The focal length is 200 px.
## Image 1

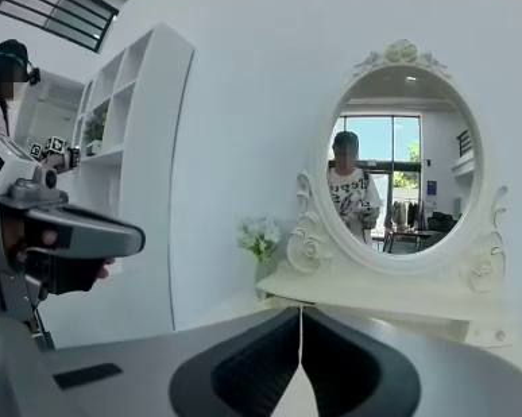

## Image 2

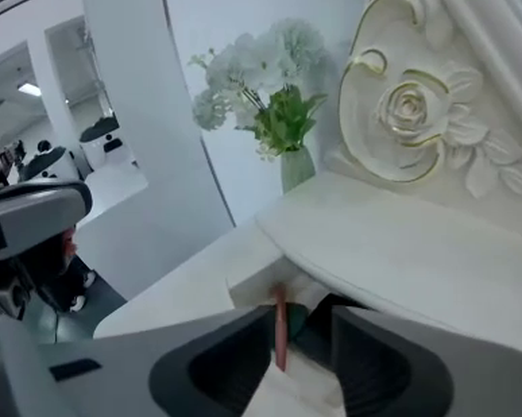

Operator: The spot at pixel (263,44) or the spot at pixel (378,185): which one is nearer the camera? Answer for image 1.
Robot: spot at pixel (378,185)
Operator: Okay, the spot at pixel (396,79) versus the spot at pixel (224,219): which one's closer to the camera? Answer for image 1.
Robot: spot at pixel (396,79)
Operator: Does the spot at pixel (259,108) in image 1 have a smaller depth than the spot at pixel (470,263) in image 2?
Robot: no
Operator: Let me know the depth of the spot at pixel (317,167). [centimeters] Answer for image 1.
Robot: 56.4
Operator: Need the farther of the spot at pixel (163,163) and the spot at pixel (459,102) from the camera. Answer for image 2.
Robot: spot at pixel (163,163)
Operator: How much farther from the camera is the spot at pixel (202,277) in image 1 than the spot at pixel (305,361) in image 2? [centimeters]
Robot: 71.7
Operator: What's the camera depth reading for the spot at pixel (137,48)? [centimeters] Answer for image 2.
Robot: 48.9
